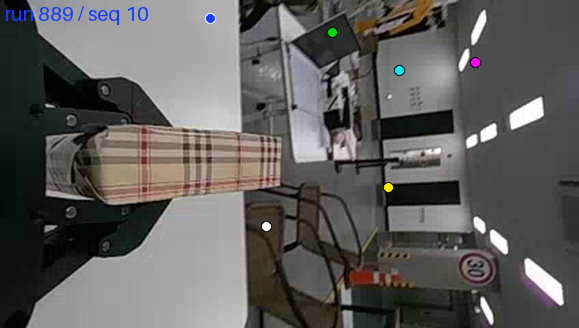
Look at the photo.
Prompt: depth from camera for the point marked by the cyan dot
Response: The depth at the point marked by the cyan dot is 917 cm.

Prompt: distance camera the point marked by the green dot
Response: The camera's distance to the point marked by the green dot comes out to 113 cm.

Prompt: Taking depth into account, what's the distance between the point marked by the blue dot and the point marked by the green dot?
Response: The vector from the point marked by the blue dot to the point marked by the green dot has a length of 74 cm.

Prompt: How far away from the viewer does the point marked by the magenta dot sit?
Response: The camera's distance to the point marked by the magenta dot comes out to 685 cm.

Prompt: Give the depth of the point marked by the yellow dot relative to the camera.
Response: The range from the camera to the point marked by the yellow dot is 928 cm.

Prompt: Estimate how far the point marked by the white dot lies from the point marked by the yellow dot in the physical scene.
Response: Measured point to point, the point marked by the yellow dot and the point marked by the white dot are 841 cm apart.

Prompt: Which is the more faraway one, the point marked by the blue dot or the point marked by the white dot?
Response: Seen from the camera, of the point marked by the blue dot and the point marked by the white dot the further one is the point marked by the white dot.

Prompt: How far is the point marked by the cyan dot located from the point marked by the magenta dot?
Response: The point marked by the cyan dot and the point marked by the magenta dot sit about 257 cm from each other.

